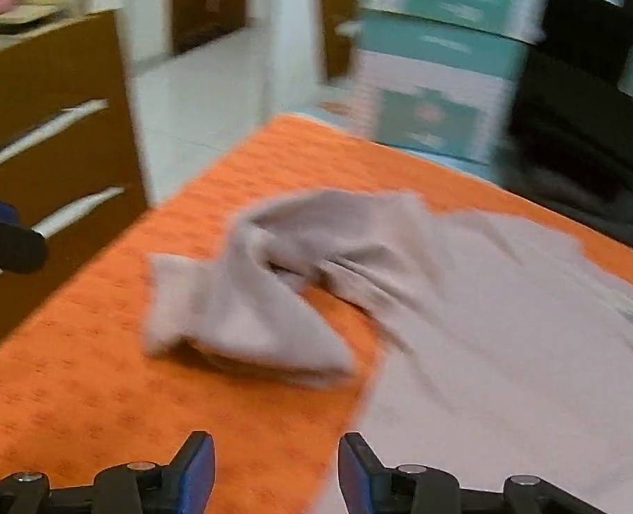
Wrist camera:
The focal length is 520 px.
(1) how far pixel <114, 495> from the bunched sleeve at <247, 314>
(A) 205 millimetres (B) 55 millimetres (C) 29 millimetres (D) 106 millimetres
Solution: (A) 205 millimetres
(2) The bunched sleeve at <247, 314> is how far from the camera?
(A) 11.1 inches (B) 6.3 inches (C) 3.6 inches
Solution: (A) 11.1 inches
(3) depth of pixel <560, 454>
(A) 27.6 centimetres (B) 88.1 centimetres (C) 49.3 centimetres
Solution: (A) 27.6 centimetres
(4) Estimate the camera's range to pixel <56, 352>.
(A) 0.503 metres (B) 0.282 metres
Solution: (B) 0.282 metres
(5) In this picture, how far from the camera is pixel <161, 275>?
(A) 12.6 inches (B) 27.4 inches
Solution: (A) 12.6 inches
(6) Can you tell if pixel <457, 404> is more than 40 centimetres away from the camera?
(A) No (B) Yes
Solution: (A) No
